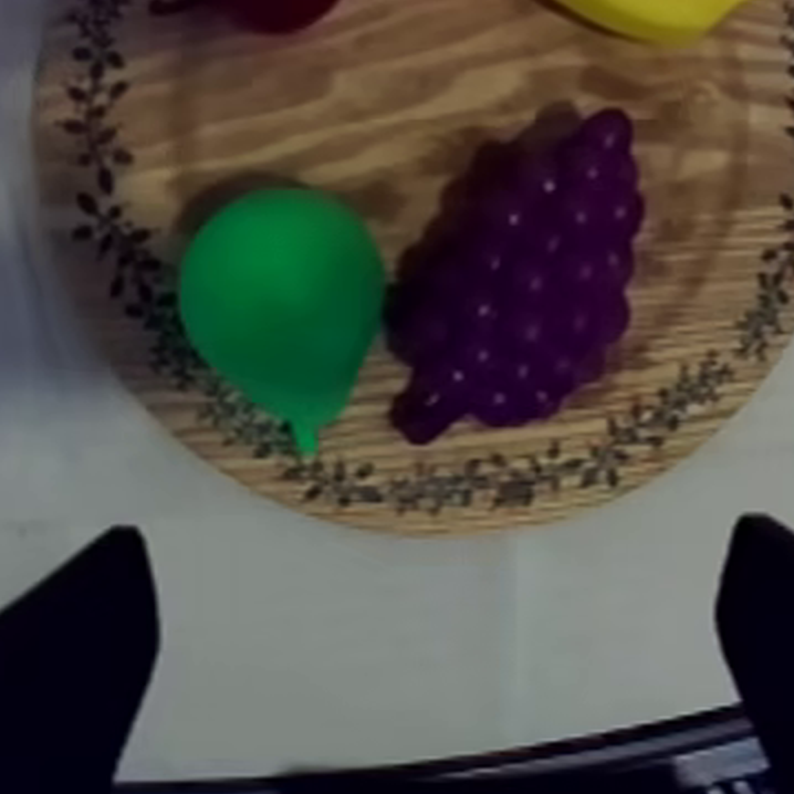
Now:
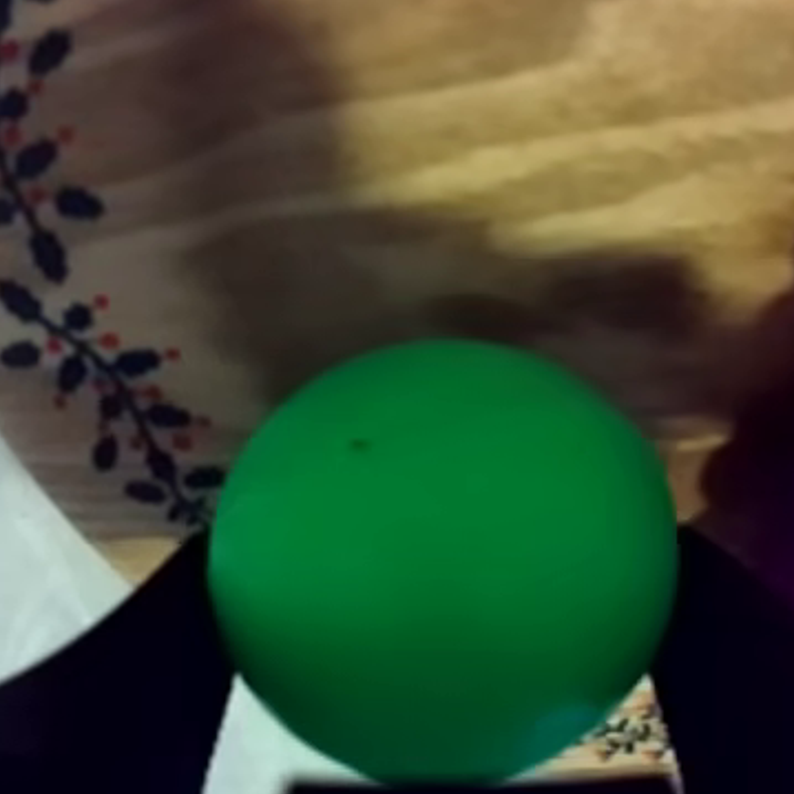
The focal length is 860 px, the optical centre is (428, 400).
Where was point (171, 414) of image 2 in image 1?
[152, 263]
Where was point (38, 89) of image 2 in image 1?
[111, 105]
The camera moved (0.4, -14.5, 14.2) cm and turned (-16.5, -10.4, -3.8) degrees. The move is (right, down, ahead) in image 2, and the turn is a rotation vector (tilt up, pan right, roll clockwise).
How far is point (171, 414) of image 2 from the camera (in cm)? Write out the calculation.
Same point in image 1: (152, 263)
Lens distortion: too large to triangulate
Depth ≈ 14.9 cm
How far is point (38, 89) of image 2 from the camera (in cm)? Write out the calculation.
Same point in image 1: (111, 105)
Lens distortion: too large to triangulate
Depth ≈ 11.7 cm
